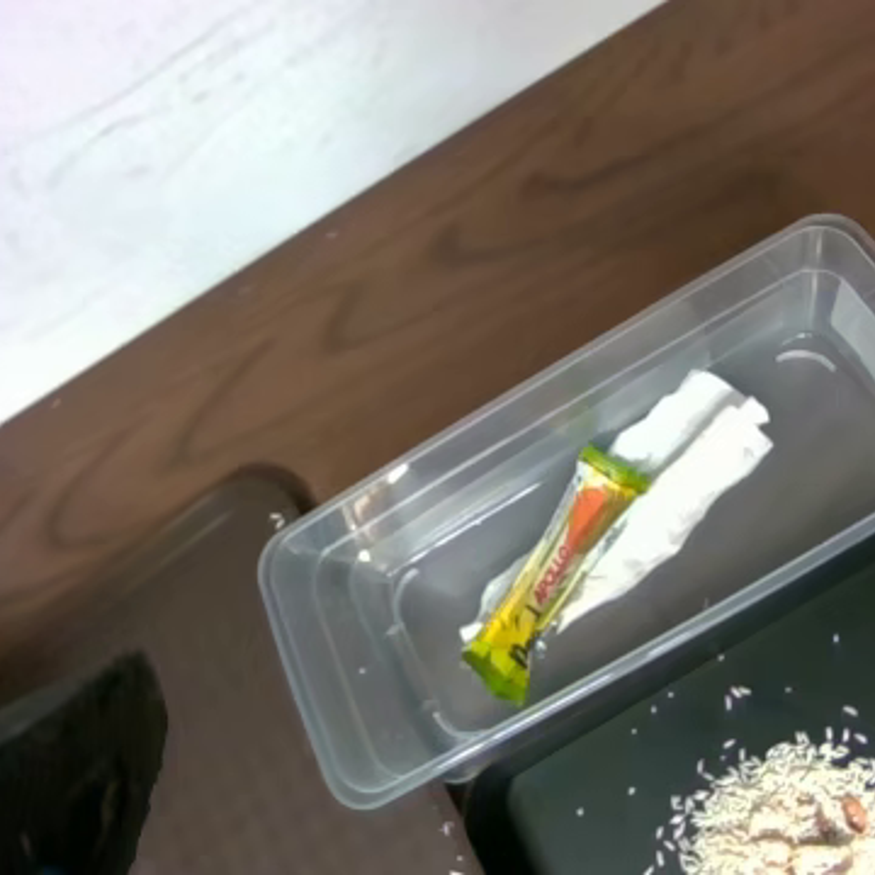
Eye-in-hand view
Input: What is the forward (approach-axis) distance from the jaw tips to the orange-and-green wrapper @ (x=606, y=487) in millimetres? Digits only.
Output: 302
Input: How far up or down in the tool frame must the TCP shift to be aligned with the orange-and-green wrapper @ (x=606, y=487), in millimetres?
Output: down 131
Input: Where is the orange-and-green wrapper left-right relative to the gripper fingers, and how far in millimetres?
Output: right 32
